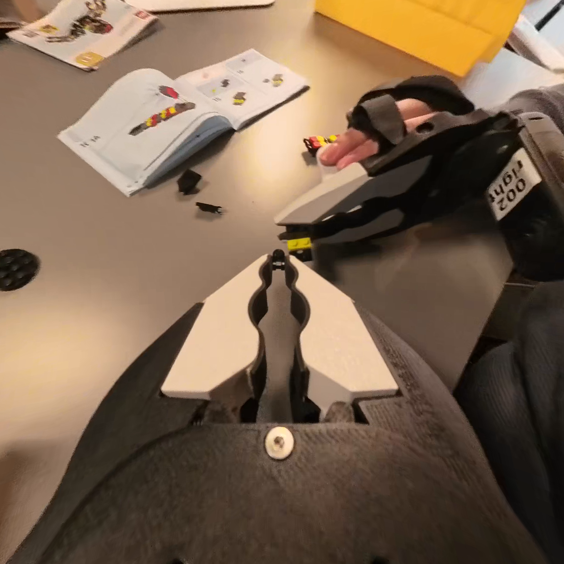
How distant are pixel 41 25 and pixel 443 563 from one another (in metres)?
0.528

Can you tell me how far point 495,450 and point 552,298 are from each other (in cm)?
14.5

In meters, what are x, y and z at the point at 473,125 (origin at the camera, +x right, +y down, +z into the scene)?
(0.108, -0.088, 0.133)

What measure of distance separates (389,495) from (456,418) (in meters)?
0.029

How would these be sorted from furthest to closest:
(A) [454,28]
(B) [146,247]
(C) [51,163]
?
(A) [454,28], (C) [51,163], (B) [146,247]

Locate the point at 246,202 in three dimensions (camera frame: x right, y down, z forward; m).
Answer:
(-0.034, -0.074, 0.220)

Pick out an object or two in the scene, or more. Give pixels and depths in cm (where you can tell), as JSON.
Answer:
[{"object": "grey table", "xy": [91, 305], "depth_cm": 16.8}, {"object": "round black plate", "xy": [15, 268], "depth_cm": 16.7}, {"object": "yellow box", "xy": [427, 27], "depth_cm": 33.6}, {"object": "open instruction booklet", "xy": [171, 122], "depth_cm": 21.7}, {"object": "red-yellow assembly", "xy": [319, 142]}]

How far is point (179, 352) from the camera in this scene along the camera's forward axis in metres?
0.075

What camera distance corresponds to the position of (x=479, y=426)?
0.760ft

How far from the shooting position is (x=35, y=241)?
0.181 meters

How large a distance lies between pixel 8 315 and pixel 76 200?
10.0 cm

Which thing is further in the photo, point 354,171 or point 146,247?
point 146,247

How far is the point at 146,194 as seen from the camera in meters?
0.211

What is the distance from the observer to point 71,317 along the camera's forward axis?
0.535ft

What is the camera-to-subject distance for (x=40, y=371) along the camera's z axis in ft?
0.486

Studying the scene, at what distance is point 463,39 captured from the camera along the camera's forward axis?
1.072 ft

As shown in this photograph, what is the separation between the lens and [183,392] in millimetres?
64

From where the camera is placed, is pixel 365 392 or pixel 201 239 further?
pixel 201 239
